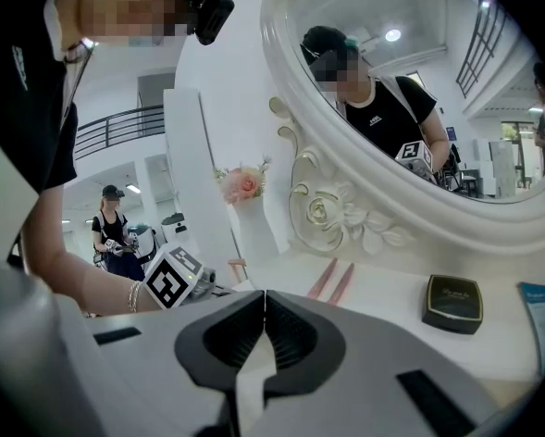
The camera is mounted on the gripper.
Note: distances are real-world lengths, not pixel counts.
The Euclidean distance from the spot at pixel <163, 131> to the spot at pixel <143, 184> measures 1.368 meters.
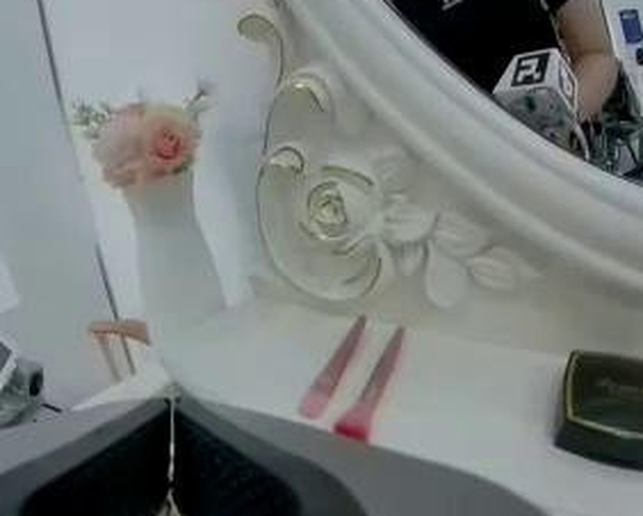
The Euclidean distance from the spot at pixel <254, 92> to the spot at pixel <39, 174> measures 0.699 meters.
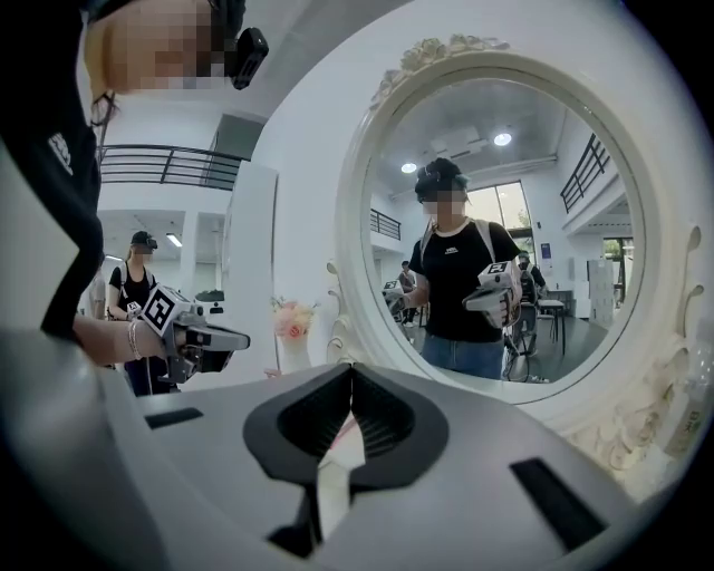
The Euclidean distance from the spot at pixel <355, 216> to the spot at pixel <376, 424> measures 0.336 meters.
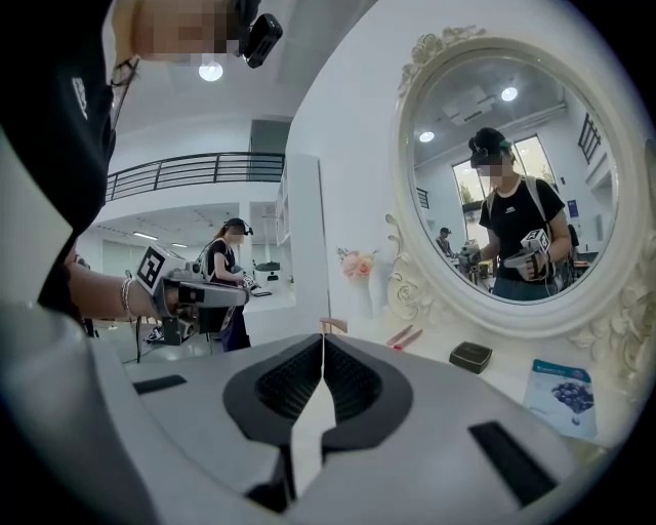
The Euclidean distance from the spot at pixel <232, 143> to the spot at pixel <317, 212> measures 4.040 meters.
